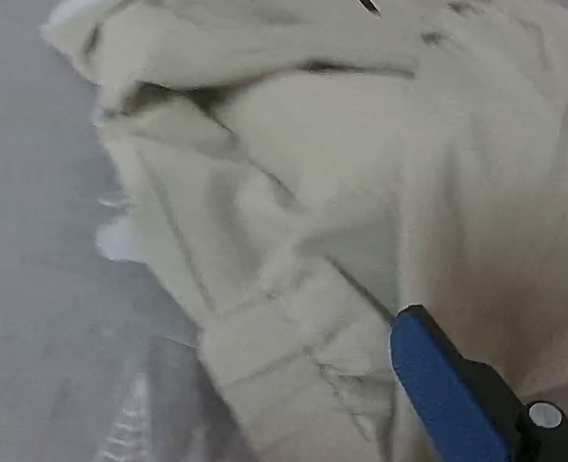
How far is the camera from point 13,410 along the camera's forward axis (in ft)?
0.492

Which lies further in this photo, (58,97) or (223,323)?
(58,97)

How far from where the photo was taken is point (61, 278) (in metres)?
0.190

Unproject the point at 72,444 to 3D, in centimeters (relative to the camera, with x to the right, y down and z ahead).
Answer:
(-6.9, 7.6, 14.7)

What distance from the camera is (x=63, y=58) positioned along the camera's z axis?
0.298 m

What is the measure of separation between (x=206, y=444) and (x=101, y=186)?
135 millimetres

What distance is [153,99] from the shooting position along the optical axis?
212 mm

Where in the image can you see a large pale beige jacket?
(393, 159)

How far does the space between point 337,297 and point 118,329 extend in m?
0.086

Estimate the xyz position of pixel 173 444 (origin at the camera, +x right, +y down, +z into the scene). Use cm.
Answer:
(-3.5, 7.4, 15.5)

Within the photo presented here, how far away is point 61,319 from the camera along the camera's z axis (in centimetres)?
17.8

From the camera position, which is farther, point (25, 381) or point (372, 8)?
point (372, 8)

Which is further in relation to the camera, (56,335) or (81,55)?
(81,55)

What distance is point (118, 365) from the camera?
0.171 meters

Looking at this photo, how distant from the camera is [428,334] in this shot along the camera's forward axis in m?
0.103

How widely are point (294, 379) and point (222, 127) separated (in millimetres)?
112

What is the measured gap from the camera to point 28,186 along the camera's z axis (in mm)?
220

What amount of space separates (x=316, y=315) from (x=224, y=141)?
86 mm
